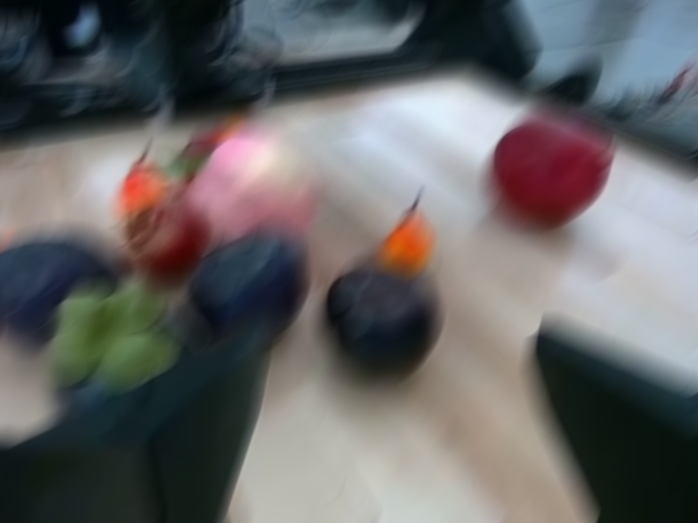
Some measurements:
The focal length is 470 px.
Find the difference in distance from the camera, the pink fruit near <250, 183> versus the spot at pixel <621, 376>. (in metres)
0.198 m
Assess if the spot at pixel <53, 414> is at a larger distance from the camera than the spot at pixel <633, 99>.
no
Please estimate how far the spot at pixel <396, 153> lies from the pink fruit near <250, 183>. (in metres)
0.203 m
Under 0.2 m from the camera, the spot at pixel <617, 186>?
no
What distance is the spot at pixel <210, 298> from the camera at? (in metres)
0.220 m
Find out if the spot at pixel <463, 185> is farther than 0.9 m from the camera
no
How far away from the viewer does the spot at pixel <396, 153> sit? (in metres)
0.441 m
